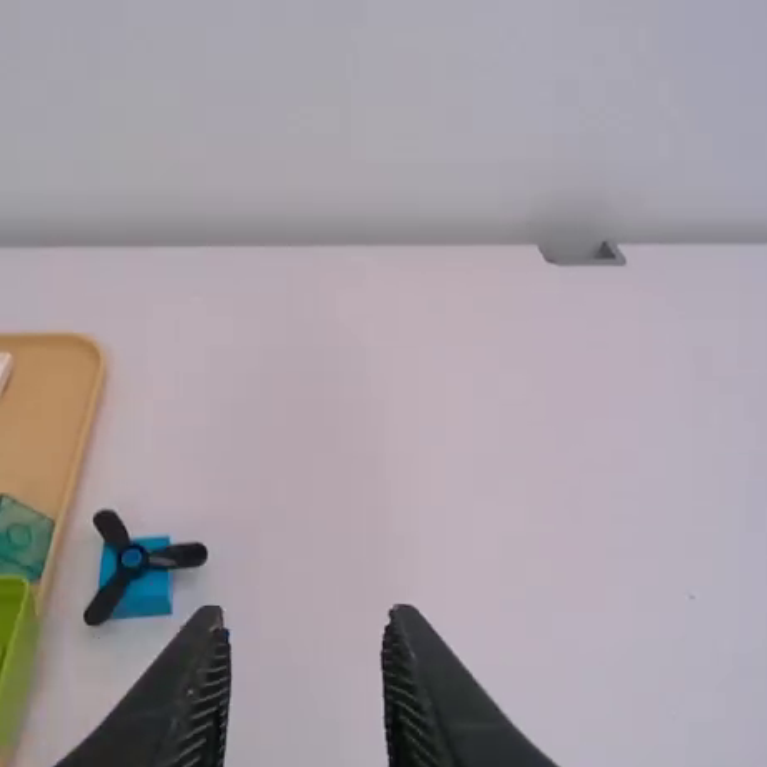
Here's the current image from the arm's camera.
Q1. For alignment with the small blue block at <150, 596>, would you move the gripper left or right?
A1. left

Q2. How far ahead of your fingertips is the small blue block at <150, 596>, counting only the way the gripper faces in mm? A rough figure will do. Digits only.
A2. 153

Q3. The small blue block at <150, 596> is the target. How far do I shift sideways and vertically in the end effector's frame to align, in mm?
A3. 68 left, 132 down

